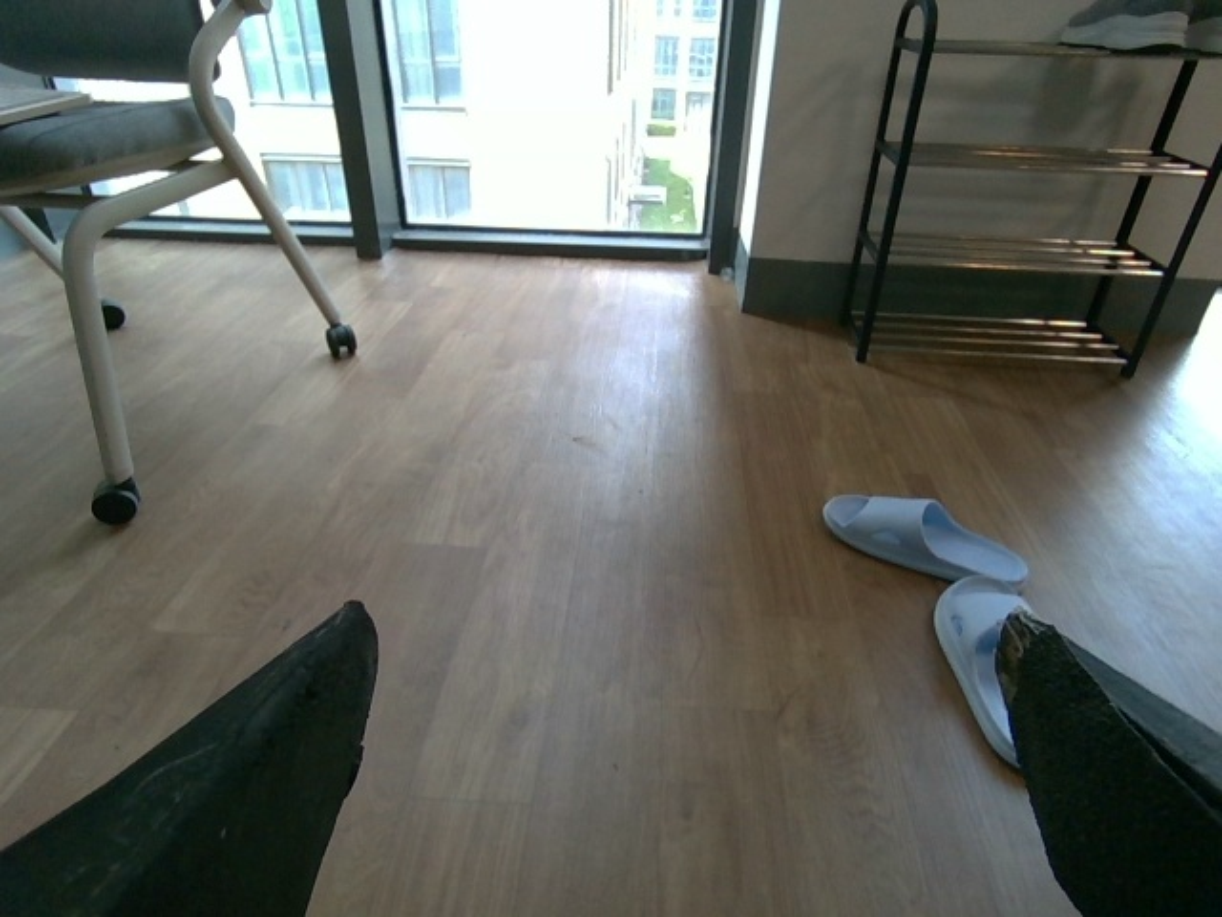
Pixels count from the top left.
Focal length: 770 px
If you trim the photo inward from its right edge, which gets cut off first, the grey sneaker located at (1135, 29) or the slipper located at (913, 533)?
the grey sneaker
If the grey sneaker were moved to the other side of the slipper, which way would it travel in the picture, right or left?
left
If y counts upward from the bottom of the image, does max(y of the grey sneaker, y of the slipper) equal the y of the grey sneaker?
yes
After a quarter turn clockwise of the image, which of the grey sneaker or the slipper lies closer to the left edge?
the slipper
